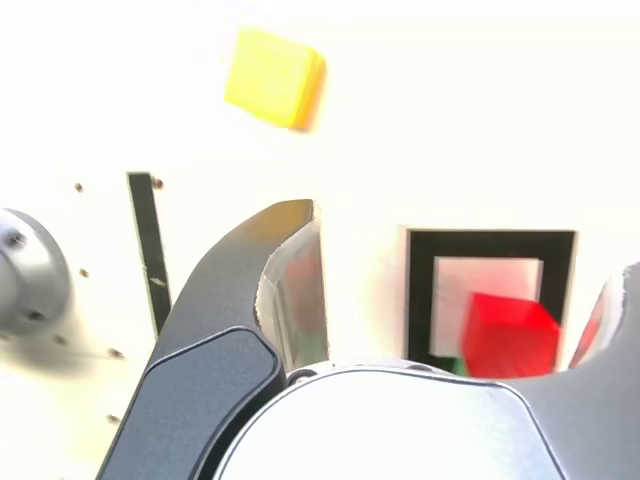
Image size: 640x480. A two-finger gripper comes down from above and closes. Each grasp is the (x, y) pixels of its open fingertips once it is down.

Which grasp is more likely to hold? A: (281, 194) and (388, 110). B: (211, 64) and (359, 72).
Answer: B

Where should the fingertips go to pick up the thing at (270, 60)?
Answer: [[274, 4], [287, 160]]

